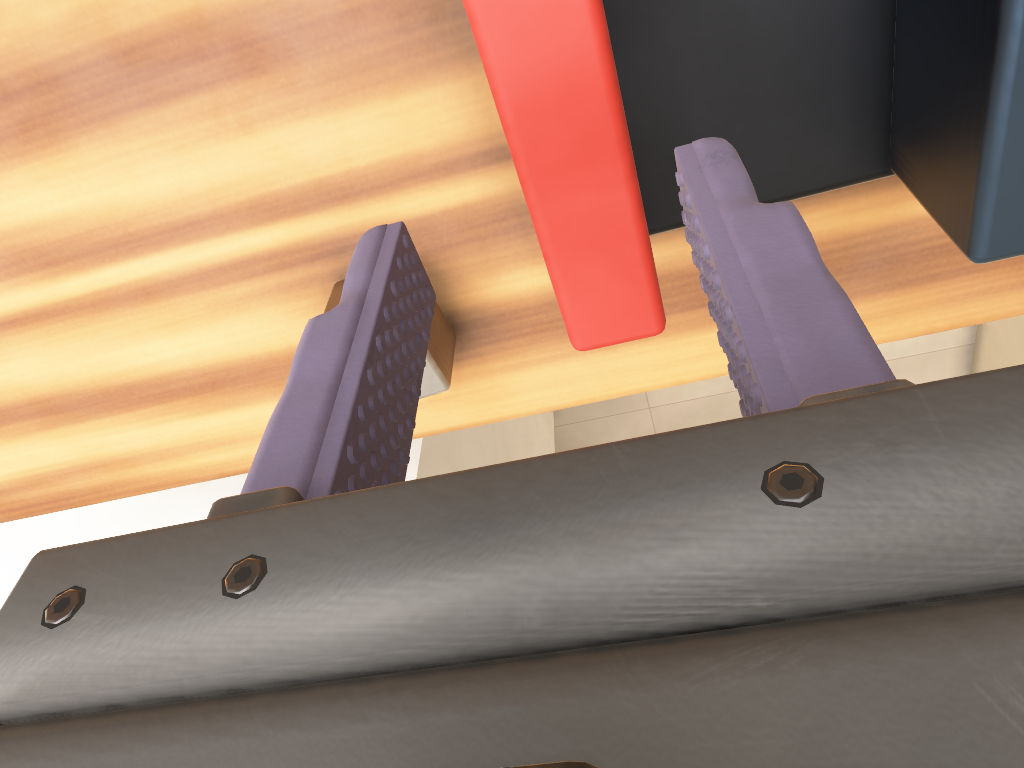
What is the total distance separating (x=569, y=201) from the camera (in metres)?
0.189

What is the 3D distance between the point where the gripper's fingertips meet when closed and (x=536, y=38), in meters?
0.048

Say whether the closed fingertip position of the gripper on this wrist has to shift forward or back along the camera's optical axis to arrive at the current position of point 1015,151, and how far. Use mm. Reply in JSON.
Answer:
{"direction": "forward", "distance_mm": 29}

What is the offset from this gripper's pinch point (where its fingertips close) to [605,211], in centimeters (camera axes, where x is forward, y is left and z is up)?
(4.2, -1.8, 1.3)

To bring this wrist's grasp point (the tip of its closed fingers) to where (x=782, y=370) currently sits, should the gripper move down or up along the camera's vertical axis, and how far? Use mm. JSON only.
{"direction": "down", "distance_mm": 31}

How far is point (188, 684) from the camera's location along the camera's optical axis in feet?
0.201

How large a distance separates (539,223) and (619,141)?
0.098 ft

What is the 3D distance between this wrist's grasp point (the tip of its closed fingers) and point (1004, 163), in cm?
12.2

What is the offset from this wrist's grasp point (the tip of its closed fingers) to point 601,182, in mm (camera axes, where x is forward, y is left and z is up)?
(36, -16, 19)

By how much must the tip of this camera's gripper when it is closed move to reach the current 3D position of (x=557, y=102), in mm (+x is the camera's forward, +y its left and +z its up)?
(23, -4, 35)

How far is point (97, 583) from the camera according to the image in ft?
0.243

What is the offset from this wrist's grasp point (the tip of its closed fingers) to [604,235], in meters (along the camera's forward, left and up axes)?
(0.047, -0.018, 0.008)

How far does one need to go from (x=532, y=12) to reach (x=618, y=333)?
93mm

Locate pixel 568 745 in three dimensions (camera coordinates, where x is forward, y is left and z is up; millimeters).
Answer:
(48, -4, -24)

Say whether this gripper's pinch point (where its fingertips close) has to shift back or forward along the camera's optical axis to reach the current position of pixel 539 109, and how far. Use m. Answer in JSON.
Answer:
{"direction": "forward", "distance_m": 0.024}

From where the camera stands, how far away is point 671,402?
5.099 ft

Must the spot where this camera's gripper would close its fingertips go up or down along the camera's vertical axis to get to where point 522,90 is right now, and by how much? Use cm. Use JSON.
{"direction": "up", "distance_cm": 3.7}

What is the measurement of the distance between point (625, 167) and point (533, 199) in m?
0.025

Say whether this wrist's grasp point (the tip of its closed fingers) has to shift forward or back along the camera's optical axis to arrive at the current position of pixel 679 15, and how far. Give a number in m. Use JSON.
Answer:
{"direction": "forward", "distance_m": 0.069}

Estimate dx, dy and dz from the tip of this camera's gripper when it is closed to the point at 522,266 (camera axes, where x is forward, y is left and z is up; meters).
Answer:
(0.170, 0.002, 0.020)
